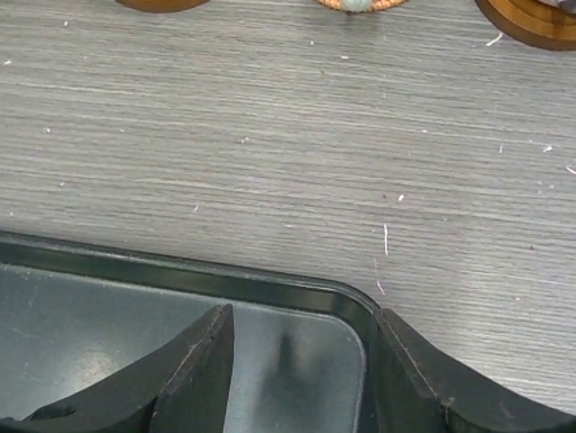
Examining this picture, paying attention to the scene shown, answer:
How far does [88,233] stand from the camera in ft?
0.95

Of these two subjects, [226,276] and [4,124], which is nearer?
[226,276]

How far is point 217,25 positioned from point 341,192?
0.423ft

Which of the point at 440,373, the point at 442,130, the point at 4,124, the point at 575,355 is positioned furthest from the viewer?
the point at 4,124

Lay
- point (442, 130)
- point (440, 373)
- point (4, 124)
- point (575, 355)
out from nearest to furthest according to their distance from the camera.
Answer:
point (440, 373)
point (575, 355)
point (442, 130)
point (4, 124)

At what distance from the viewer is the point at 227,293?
0.873 ft

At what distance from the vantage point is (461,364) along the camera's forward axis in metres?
0.10

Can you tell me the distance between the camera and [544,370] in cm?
24.9

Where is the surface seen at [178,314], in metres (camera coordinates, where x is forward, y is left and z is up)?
(0.271, 0.058, -0.052)

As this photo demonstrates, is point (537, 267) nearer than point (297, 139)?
Yes

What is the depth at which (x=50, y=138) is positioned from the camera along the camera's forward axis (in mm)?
308

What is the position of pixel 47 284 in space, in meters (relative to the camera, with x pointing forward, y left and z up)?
(0.282, 0.131, -0.037)

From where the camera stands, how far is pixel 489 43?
0.30 meters

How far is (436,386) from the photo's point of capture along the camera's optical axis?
8.5 centimetres

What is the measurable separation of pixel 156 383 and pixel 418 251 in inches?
8.08

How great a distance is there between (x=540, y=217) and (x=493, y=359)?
80mm

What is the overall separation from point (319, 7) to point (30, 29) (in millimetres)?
178

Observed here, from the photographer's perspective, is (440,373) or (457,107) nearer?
(440,373)

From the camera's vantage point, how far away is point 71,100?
0.31m

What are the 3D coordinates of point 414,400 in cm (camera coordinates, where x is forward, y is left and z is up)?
(8.5, -2.2, -3.2)

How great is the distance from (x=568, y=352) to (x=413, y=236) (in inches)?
3.88

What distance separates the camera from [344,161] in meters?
0.29

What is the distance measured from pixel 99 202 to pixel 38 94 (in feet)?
0.26
